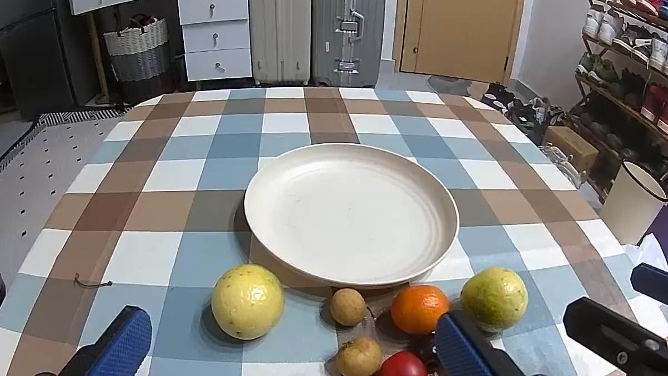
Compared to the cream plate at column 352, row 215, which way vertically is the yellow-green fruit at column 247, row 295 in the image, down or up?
down
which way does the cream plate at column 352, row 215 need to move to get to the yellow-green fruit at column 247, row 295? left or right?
left
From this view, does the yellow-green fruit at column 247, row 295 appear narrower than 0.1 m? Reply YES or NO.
YES
